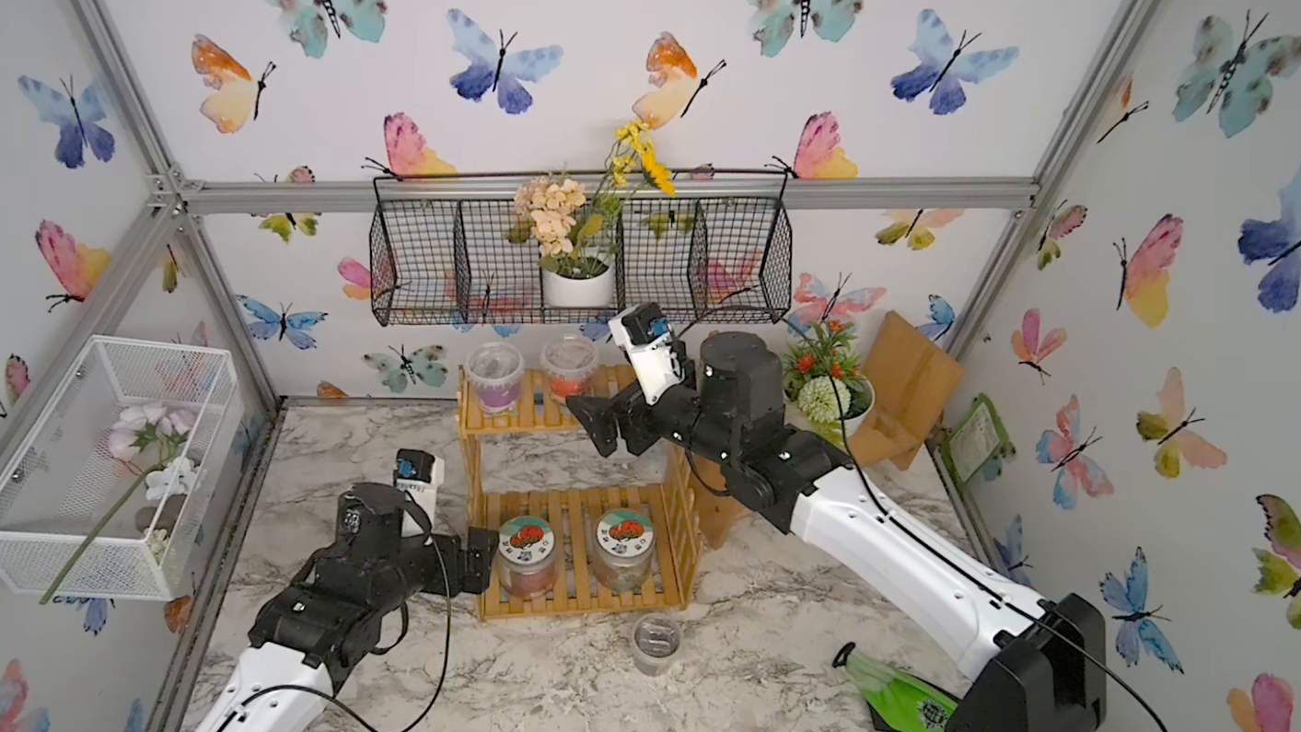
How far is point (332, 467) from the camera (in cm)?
114.8
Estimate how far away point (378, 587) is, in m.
0.614
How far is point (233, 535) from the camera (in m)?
1.118
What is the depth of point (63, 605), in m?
0.786
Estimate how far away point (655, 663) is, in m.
0.881
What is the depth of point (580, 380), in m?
0.804
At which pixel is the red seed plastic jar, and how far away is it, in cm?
(567, 364), 80.2 cm
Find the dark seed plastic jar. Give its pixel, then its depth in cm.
(656, 638), 88.8 cm
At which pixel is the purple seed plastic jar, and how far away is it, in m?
(495, 369), 0.799 m
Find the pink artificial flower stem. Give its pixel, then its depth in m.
(150, 435), 0.758 m
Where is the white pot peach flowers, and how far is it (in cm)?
(575, 232), 87.8 cm
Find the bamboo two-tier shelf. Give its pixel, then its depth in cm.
(620, 548), 91.9 cm
